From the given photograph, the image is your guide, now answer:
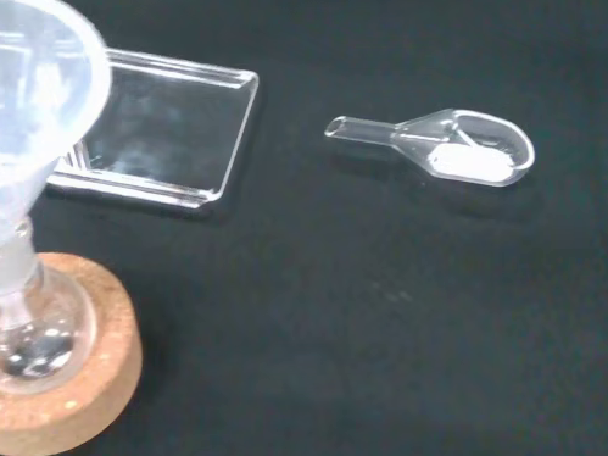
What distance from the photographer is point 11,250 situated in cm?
23.7

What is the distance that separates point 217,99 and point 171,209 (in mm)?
82

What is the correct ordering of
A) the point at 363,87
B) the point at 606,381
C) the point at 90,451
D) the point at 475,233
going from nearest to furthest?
1. the point at 90,451
2. the point at 606,381
3. the point at 475,233
4. the point at 363,87

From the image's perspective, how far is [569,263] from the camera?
0.363 metres

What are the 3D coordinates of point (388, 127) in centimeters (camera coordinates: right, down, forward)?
(4.6, -5.5, 41.0)

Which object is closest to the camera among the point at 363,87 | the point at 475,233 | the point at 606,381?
the point at 606,381

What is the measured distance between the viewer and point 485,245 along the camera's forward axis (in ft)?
1.209

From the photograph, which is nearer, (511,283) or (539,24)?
(511,283)

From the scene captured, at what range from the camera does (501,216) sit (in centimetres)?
38.0

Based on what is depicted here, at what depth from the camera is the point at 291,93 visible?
43.0 centimetres

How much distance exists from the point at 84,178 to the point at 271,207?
0.320 feet

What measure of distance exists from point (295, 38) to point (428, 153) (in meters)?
0.122

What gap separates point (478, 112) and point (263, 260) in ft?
0.518

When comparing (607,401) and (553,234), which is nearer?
(607,401)

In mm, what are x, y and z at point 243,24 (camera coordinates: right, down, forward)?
(-38, -127, 466)

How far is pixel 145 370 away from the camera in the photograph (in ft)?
1.048

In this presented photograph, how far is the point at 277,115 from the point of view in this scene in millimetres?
419

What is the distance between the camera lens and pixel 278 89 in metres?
0.431

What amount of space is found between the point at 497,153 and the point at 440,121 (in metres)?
0.034

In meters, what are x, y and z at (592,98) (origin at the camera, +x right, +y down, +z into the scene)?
(0.165, -0.075, 0.438)

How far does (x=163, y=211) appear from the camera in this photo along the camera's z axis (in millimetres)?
373

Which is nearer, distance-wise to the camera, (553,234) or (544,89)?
(553,234)

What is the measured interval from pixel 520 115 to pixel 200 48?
192 mm
